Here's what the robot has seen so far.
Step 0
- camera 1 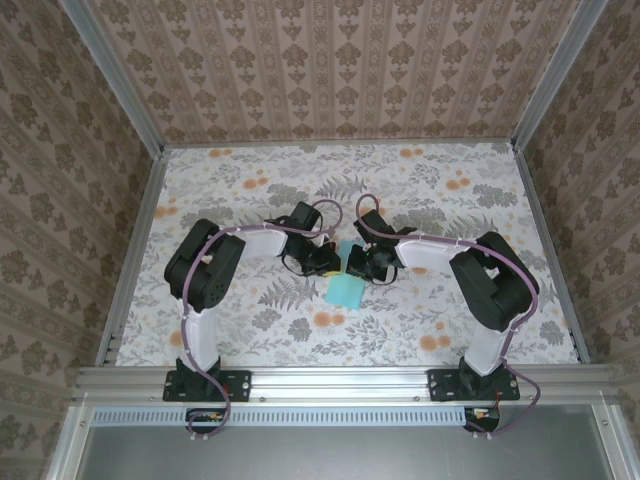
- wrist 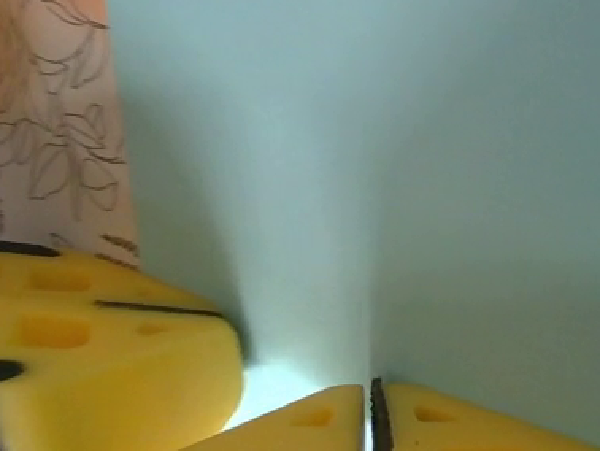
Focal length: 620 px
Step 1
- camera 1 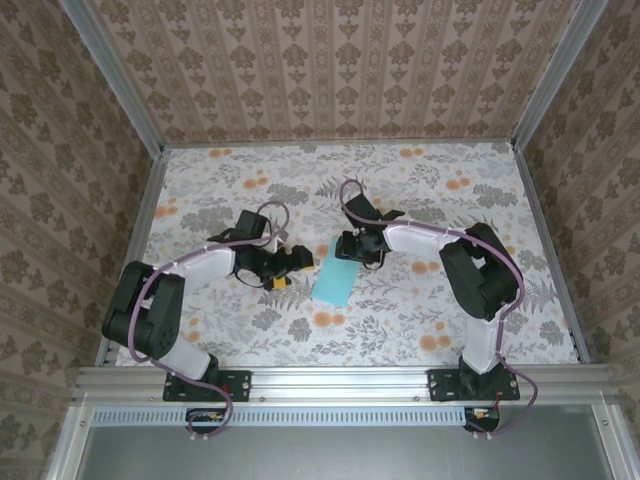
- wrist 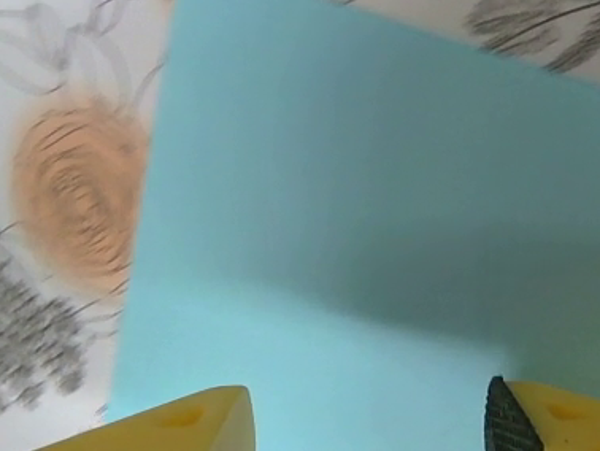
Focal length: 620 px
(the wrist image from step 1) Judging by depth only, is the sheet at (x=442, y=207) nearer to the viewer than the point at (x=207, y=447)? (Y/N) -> N
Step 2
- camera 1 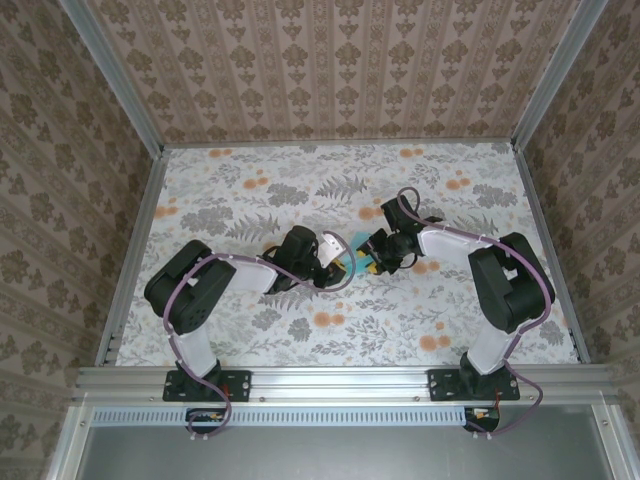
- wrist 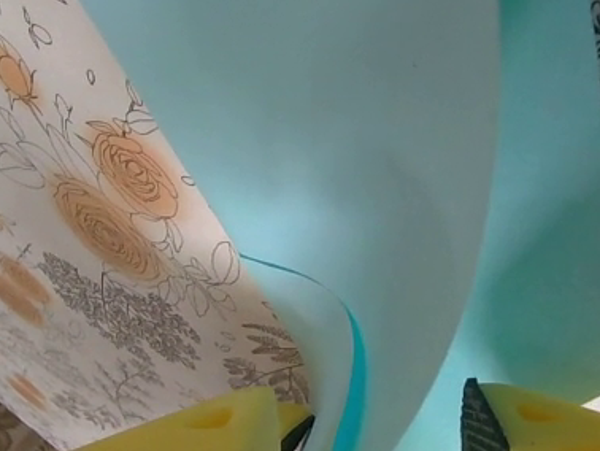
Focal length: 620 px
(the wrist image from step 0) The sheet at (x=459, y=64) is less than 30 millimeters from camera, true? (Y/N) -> N
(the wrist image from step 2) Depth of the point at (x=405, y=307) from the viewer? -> approximately 111 millimeters
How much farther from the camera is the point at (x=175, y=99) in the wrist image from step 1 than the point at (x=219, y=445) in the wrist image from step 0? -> 40 millimeters
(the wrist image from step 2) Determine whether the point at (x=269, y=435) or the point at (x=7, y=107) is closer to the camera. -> the point at (x=269, y=435)
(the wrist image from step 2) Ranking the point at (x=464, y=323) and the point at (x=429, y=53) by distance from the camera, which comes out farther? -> the point at (x=464, y=323)
